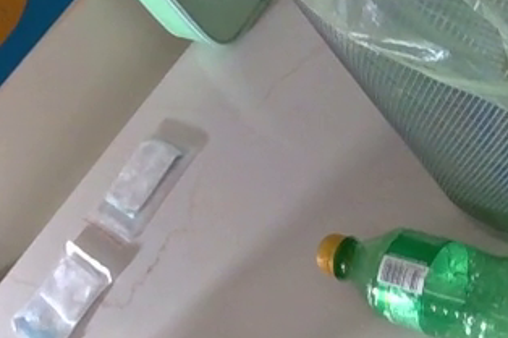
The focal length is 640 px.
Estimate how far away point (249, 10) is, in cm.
72.4
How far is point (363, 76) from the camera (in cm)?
33.1
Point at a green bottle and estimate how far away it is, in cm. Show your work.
Pixel: (445, 288)
Edges: (425, 333), (459, 244)
Size in pixels = sqrt((459 - 425)**2 + (333 - 244)**2) = 95 px
True size ~ 5.7 cm
Distance from the camera = focal length * true size / size in pixels = 640 * 5.7 / 95 = 38.4 cm
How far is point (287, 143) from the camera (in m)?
0.594
